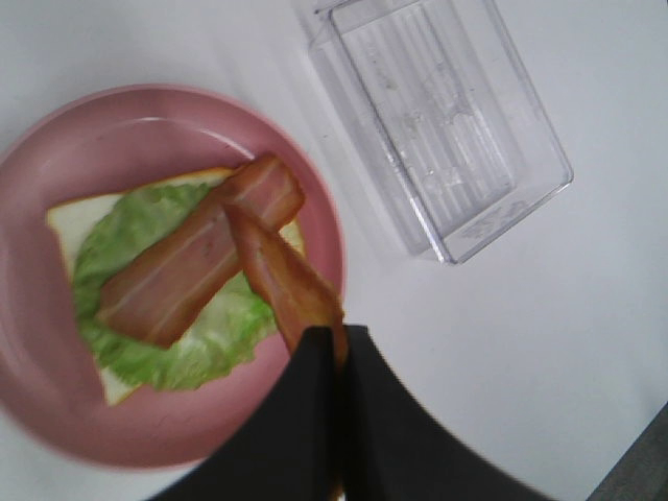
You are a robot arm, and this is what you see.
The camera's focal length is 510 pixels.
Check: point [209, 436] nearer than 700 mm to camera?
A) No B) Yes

B

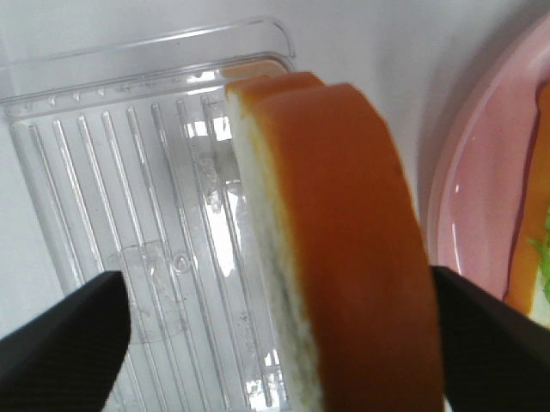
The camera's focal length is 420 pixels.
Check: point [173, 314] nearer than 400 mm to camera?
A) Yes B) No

A

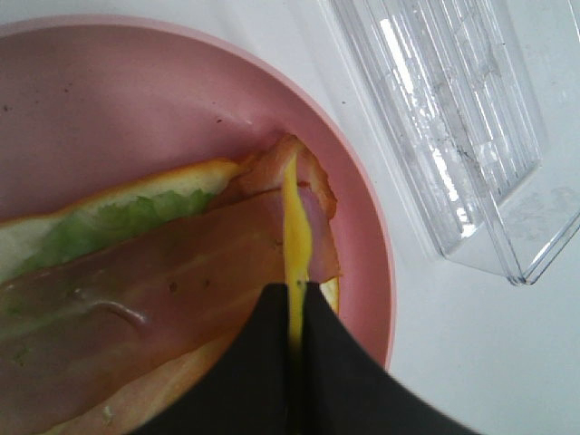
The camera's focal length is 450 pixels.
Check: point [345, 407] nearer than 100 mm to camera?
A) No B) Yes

B

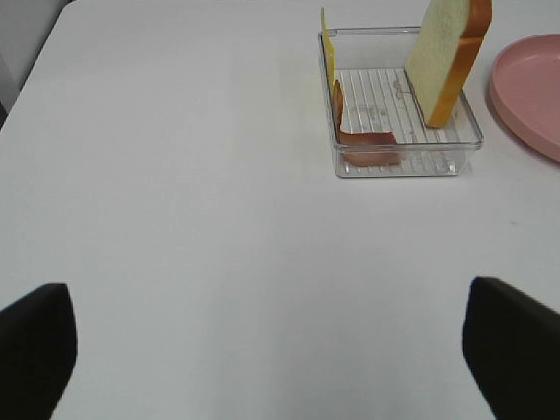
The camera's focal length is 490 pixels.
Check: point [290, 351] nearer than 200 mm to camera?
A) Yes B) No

B

